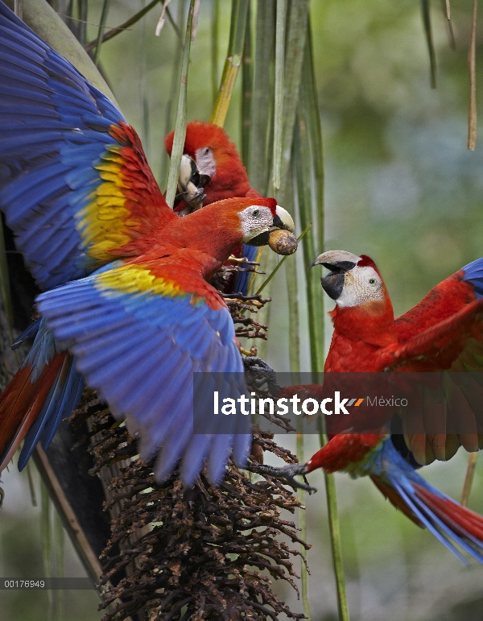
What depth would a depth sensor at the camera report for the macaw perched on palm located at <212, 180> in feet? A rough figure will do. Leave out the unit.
4
